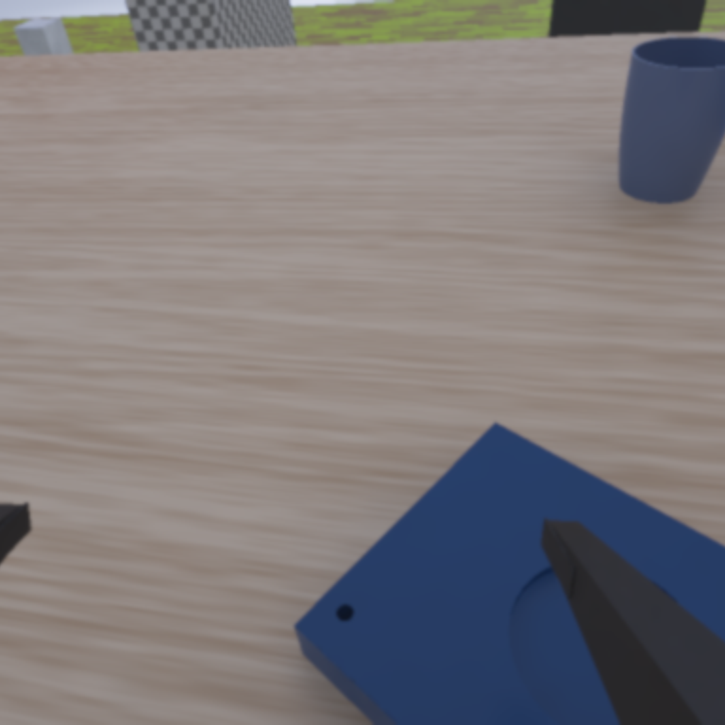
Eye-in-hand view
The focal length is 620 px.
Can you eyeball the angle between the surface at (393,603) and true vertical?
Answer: Around 90 degrees.
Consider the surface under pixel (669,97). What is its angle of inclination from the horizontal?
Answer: Around 89 degrees.
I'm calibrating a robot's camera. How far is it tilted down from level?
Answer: Around 41 degrees.
